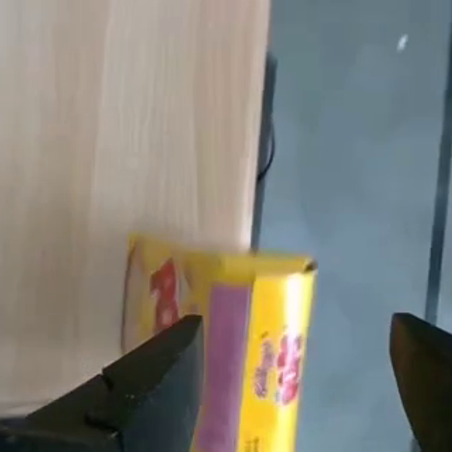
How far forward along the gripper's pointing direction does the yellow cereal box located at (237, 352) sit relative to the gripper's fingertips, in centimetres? 2.8
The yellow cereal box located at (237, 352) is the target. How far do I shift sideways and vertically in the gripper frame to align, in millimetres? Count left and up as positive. [18, -24]
